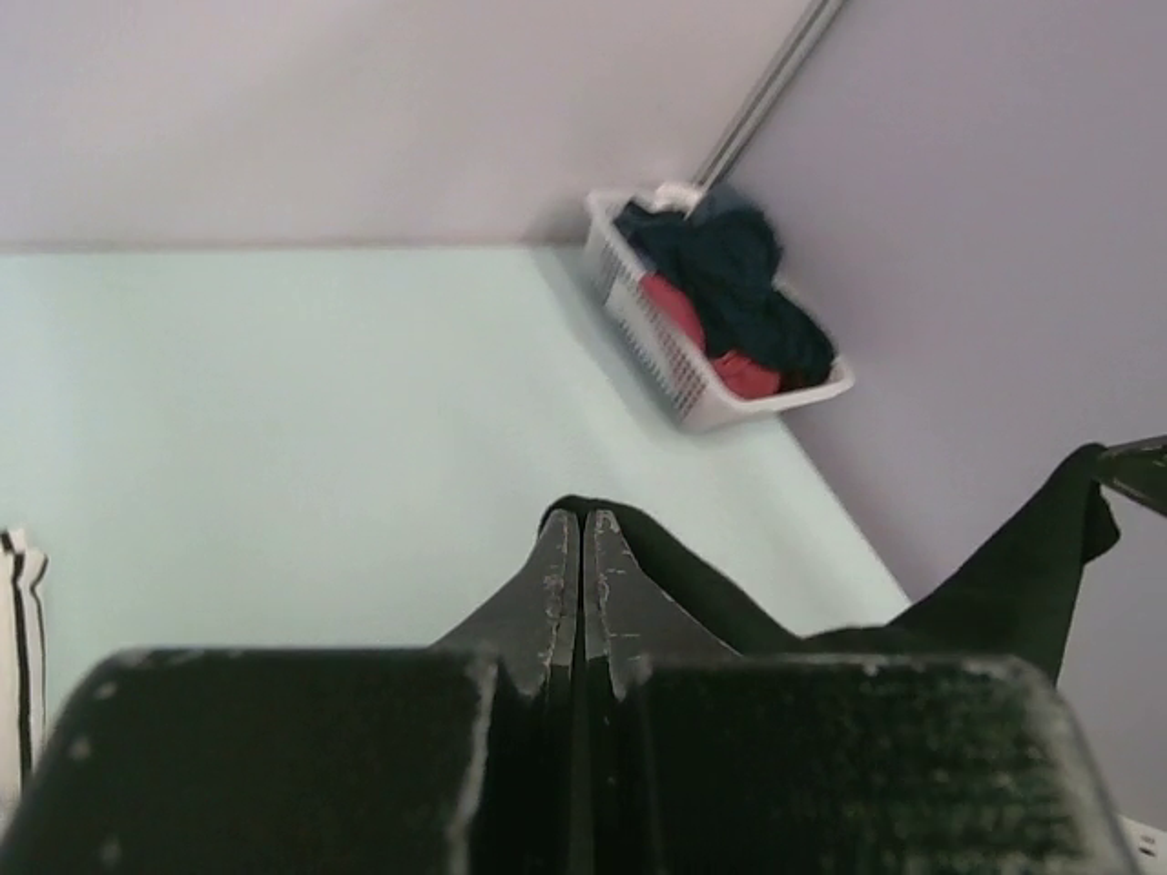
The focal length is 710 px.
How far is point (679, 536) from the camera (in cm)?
75.2
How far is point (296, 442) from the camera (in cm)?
60.4
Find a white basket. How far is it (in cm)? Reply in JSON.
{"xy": [670, 356], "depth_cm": 81.7}
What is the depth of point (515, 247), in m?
0.91
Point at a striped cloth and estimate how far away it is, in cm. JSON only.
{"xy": [22, 564], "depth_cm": 44.6}
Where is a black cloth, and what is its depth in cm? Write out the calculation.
Pixel: (719, 256)
Edge pixels: (684, 213), (809, 386)
Size in pixels = √((809 − 684)² + (386 − 213)²) = 213 px
Actual size ≈ 28.9 cm
Distance = focal length × actual size ÷ size in pixels = 710 × 28.9 ÷ 213 = 96.3 cm
